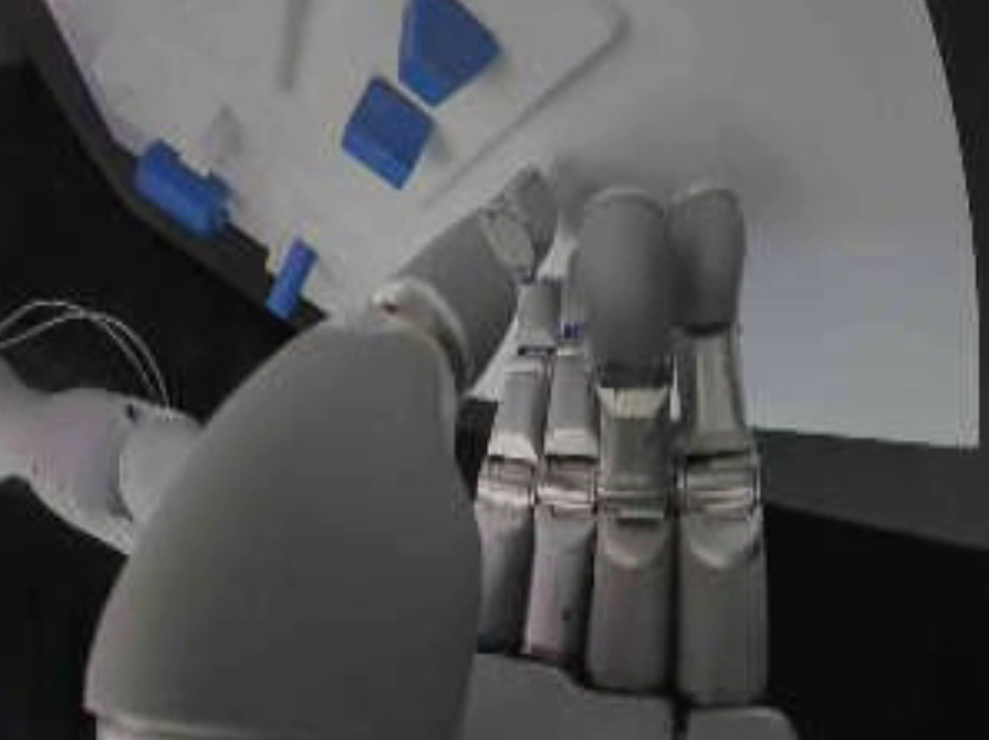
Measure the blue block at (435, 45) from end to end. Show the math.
Physical size ≈ 1.6 cm
Edges: (405, 15), (469, 79)
Size in pixels = sqrt((469 - 405)^2 + (79 - 15)^2) = 91 px
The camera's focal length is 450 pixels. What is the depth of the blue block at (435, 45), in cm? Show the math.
Distance from the camera = focal length * physical size / size in pixels = 450 * 1.6 / 91 = 7.9 cm
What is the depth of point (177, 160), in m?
0.236
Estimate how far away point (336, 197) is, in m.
0.188
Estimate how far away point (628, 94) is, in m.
0.085
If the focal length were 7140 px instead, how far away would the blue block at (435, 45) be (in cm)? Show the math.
Distance from the camera = focal length * physical size / size in pixels = 7140 * 1.6 / 91 = 125.5 cm
